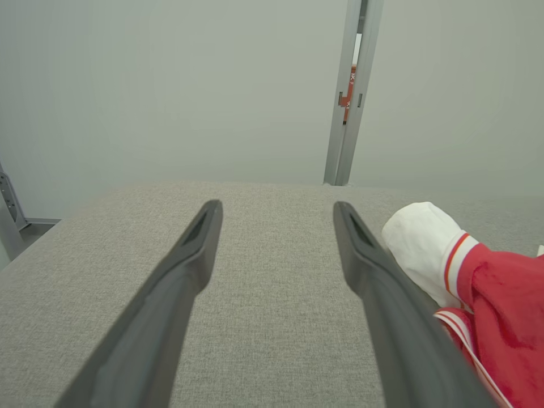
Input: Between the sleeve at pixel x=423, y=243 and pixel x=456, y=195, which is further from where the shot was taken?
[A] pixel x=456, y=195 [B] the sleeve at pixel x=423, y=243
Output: A
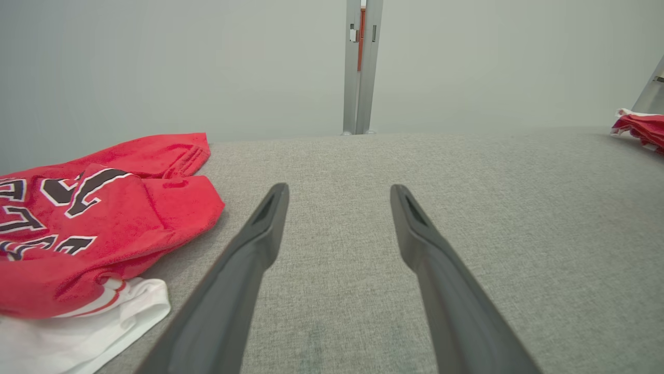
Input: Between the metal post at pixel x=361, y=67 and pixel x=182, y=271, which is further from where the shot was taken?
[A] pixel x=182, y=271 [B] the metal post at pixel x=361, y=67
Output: B
